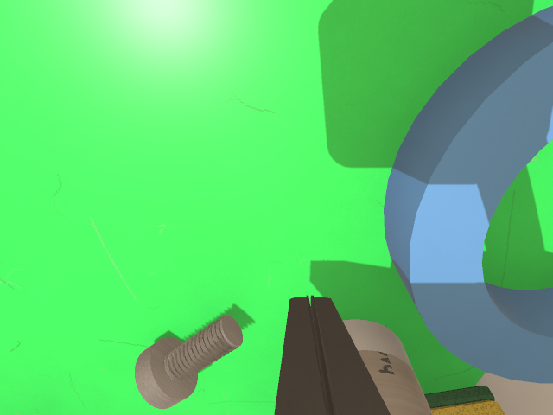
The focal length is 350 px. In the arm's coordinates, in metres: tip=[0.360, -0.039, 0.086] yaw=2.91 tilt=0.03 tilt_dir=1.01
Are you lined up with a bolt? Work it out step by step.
Bolt: pixel (178, 364)
Where the gripper would land: (302, 258)
Gap right in the image ≈ -0.043 m
Gap up in the image ≈ -0.034 m
Image right, in the arm's axes = (cos(yaw), sin(yaw)) = (cos(2.91), sin(2.91)) = (-0.973, 0.230)
Image up, in the arm's axes = (-sin(yaw), cos(yaw)) = (-0.230, -0.973)
Move = gap right × image right + gap up × image up = -0.043 × (-0.973, 0.230) + (-0.034) × (-0.230, -0.973) = (0.050, 0.023) m
Target = tip + move = (0.360, -0.039) + (0.050, 0.023) = (0.410, -0.016) m
Distance to move = √(0.050² + 0.023²) = 0.055 m
Lined up (within 0.02 m)? 0.055 ≥ 0.02, so no
